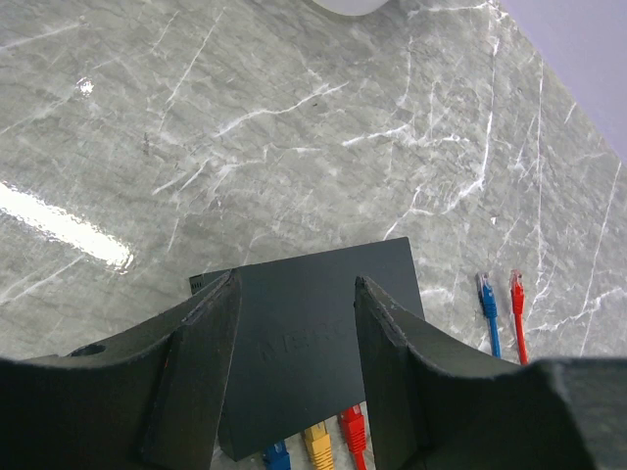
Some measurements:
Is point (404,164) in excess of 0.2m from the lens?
Yes.

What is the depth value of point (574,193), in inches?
20.0in.

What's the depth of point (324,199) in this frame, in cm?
28.5cm.

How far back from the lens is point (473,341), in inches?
13.8in.

